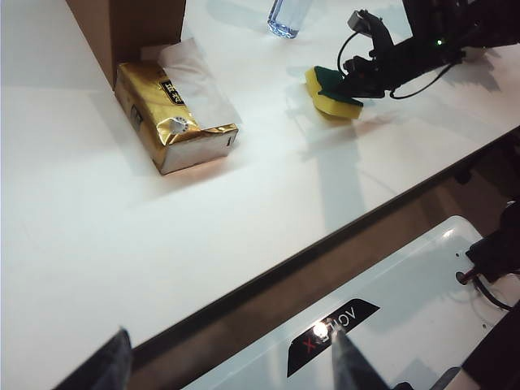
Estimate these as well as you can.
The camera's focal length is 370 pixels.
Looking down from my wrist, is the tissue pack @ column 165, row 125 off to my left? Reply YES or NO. YES
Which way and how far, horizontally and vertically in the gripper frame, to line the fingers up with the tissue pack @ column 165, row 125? left 11.1 centimeters, down 5.5 centimeters
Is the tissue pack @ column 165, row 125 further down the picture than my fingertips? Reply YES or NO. NO
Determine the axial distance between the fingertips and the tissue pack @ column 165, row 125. ~34.4 centimeters
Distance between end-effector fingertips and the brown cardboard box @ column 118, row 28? ~43.0 centimeters
